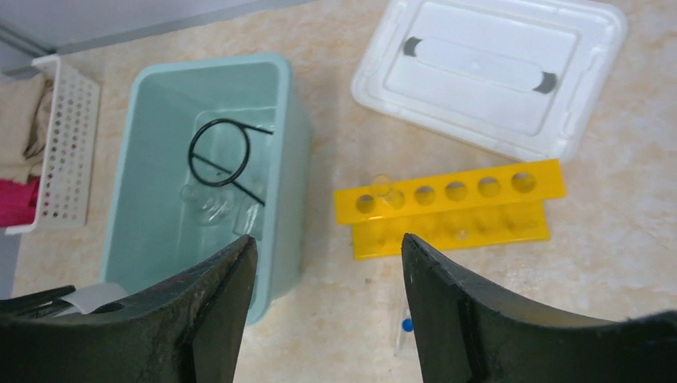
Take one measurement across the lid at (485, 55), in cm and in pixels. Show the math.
Real size: about 29.8 cm
Edge pixels: (381, 19), (598, 94)
Size in the image = sqrt((598 - 381)^2 + (94 - 19)^2) = 230 px
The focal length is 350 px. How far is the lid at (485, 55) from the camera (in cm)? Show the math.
Distance from the camera = focal length * real size / size in the image = 350 * 29.8 / 230 = 45.3 cm
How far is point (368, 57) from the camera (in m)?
0.50
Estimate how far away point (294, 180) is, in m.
0.43
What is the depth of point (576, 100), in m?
0.42
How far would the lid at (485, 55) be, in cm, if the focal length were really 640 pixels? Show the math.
Distance from the camera = focal length * real size / size in the image = 640 * 29.8 / 230 = 82.9 cm
